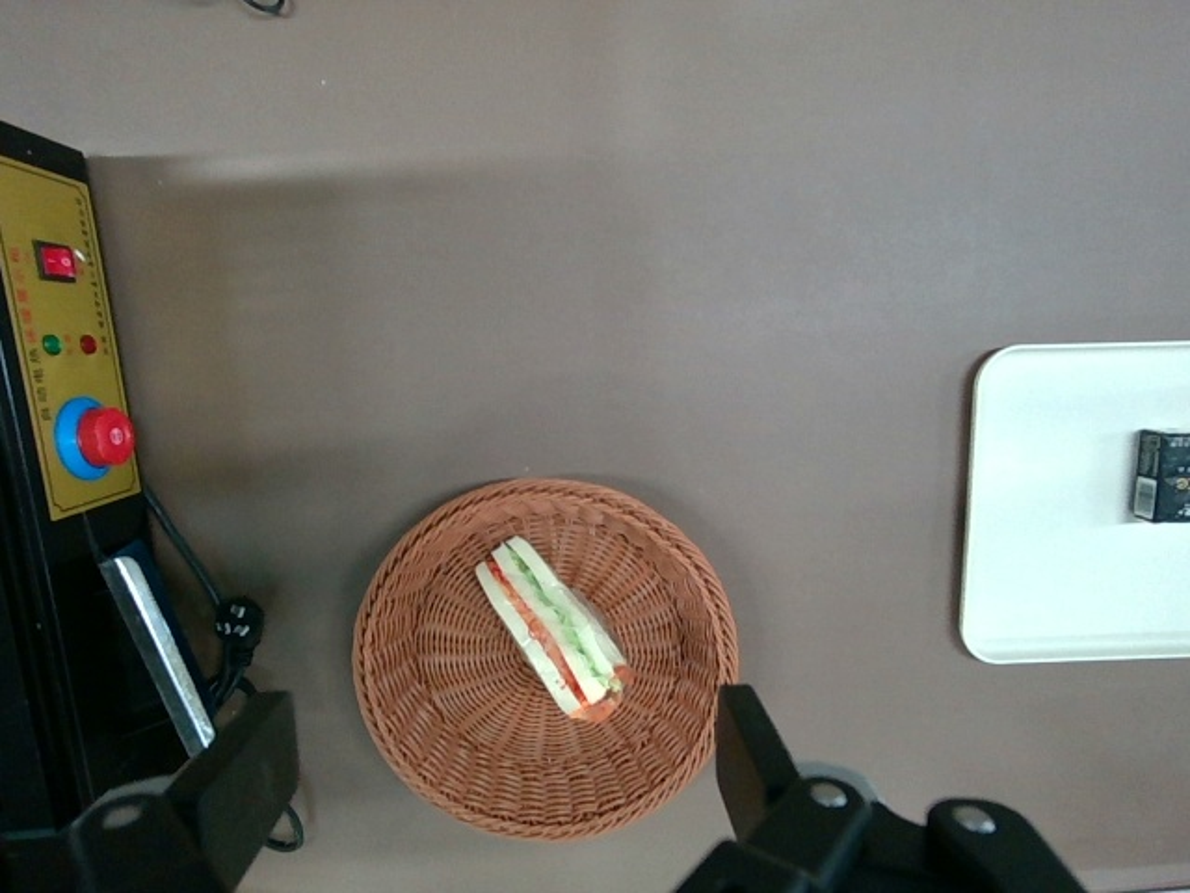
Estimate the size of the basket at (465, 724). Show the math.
True span ~ 29.0 cm
Opposite edges: (354, 659), (737, 659)
Span in pixels = 737 - 354 = 383 px
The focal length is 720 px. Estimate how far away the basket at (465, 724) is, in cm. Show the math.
Depth = focal length * true span / span in pixels = 720 * 29.0 / 383 = 54.5 cm
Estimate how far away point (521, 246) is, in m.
0.55
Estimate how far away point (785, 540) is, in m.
0.59
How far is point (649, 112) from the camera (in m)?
0.54
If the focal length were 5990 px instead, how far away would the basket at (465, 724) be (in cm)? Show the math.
Depth = focal length * true span / span in pixels = 5990 * 29.0 / 383 = 453.6 cm
